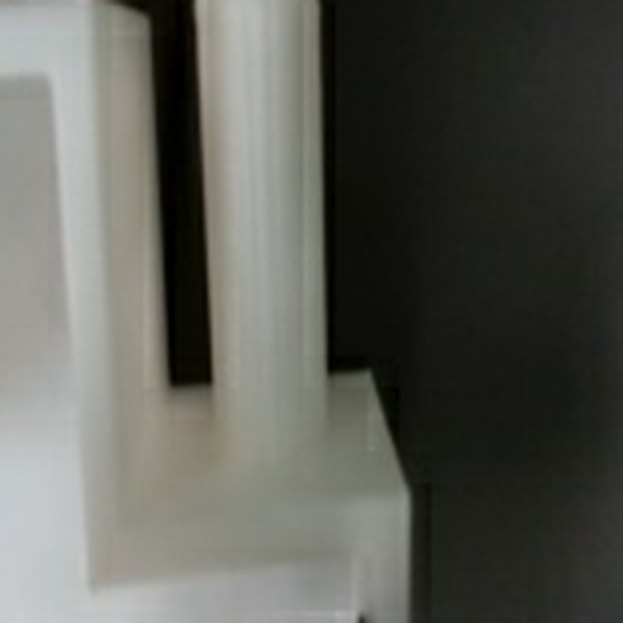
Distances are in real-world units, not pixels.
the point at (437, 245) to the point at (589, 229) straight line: 0.024 m
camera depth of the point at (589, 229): 0.098 m
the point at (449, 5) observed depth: 0.093 m
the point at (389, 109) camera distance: 0.094 m
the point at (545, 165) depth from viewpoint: 0.096 m
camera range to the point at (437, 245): 0.097 m
